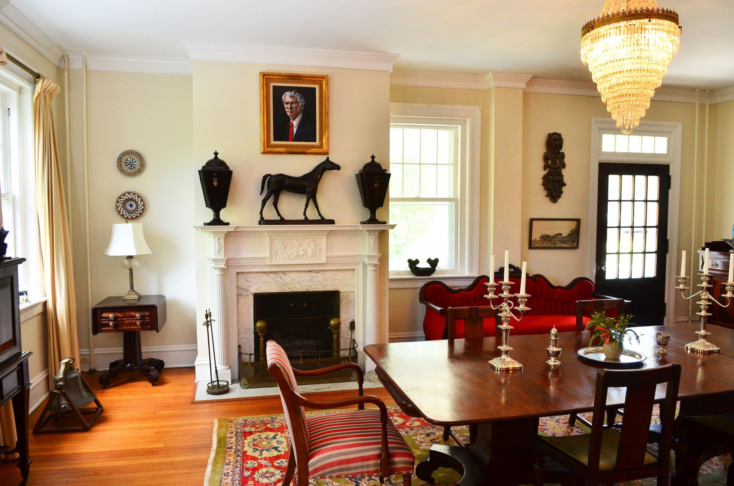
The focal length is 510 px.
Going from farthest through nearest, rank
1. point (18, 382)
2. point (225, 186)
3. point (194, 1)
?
1. point (225, 186)
2. point (194, 1)
3. point (18, 382)

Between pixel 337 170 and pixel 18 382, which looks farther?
pixel 337 170

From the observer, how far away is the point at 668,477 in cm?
230

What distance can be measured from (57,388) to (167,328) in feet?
4.73

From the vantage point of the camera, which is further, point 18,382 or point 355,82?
point 355,82

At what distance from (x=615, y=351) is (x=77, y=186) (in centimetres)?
445

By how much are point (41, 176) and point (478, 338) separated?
11.1ft

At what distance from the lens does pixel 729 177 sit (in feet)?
18.9

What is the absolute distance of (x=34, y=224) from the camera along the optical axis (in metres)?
3.92

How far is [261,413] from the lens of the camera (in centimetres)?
373

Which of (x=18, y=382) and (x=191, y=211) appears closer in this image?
(x=18, y=382)

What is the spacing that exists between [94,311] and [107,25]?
223 cm

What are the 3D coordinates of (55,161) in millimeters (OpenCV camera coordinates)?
(-2447, -640, 4023)

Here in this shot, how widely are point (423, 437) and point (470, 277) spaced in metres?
2.39

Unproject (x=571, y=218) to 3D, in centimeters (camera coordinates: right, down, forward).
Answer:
(223, -26, 560)

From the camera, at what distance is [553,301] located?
536 centimetres

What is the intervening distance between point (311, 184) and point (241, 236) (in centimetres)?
74

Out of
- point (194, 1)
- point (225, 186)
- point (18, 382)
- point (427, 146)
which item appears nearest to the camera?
point (18, 382)

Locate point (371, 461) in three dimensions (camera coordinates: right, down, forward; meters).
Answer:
(0.02, 0.92, 2.15)

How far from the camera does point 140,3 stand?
11.1ft

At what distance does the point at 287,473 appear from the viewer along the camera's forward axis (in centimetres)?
240

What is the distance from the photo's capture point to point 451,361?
2.62m

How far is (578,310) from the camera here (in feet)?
11.2
